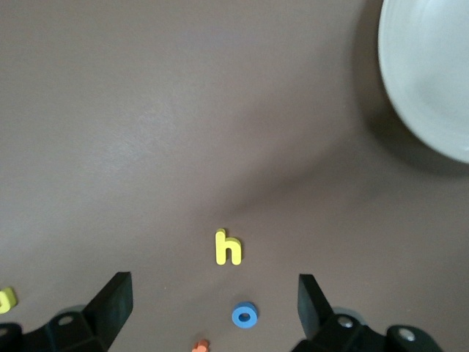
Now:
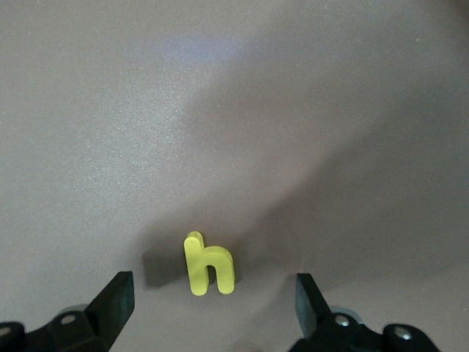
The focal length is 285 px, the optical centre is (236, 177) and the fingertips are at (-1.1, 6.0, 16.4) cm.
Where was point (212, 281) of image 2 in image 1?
[228, 257]
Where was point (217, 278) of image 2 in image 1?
[231, 255]
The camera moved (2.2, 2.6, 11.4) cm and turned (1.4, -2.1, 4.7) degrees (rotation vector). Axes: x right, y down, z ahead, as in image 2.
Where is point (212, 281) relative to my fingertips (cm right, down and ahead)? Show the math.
In image 1: (228, 257)
Lens distortion: small
With the camera's turn undone = (228, 257) rotated by (-1.4, 2.1, -4.7) degrees = (245, 265)
Disparity in x = 245 - 212 = 33 px
Pixels from centre = 245 - 236 = 9 px
Depth = (focal length * move right - pixels from centre * move ahead) / disparity = (285 * 2.2 - 9 * 11.4) / 33 = (627 - 102.6) / 33 = 524.4 / 33 = 15.9 cm
Right of the camera = (x - centre x) * depth / focal length = (212 - 236) * 15.9 / 285 = -1.3 cm
Down from the camera = (y - centre y) * depth / focal length = (281 - 177) * 15.9 / 285 = 5.8 cm
Offset = (right, down, depth) - fingertips = (-1.3, 5.8, 15.9) - (-1.1, 6.0, 16.4) = (-0.2, -0.2, -0.5) cm
Between the fingers? yes
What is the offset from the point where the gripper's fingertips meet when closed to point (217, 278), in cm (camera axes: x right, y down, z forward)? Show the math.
In image 1: (231, 255)
Lens distortion: small
With the camera's turn undone = (231, 255) rotated by (-1.4, 2.1, -4.7) degrees = (248, 262)
Disparity in x = 248 - 217 = 31 px
Pixels from centre = 248 - 236 = 12 px
Depth = (focal length * move right - pixels from centre * move ahead) / disparity = (285 * 2.2 - 12 * 11.4) / 31 = (627 - 136.8) / 31 = 490.2 / 31 = 15.8 cm
Right of the camera = (x - centre x) * depth / focal length = (217 - 236) * 15.8 / 285 = -1.1 cm
Down from the camera = (y - centre y) * depth / focal length = (278 - 177) * 15.8 / 285 = 5.6 cm
Offset = (right, down, depth) - fingertips = (-1.1, 5.6, 15.8) - (-1.1, 6.0, 16.4) = (0.0, -0.4, -0.6) cm
Between the fingers? yes
